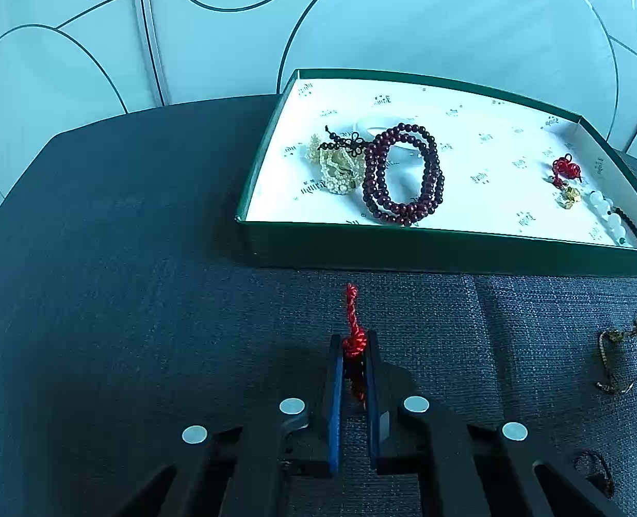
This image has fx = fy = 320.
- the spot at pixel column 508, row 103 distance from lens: 0.260 m
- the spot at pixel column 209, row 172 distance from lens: 0.222 m
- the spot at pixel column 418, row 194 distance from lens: 0.198 m
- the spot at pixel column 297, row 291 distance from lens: 0.158 m
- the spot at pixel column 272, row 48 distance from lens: 0.296 m
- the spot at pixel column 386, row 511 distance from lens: 0.094 m
